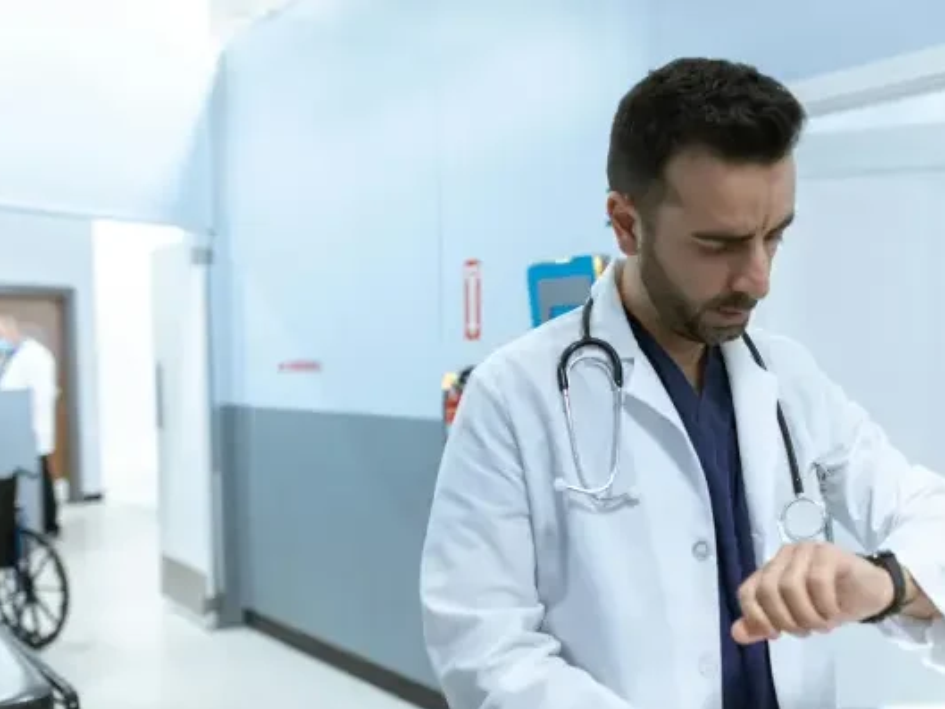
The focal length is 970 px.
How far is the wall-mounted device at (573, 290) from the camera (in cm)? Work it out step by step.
Edge pixels: (527, 267), (606, 267)
Physical size ≈ 20.2 cm
Apparent size = 606 − 527 = 79 px
Distance = focal length × physical size ÷ apparent size = 970 × 20.2 ÷ 79 = 248.0 cm
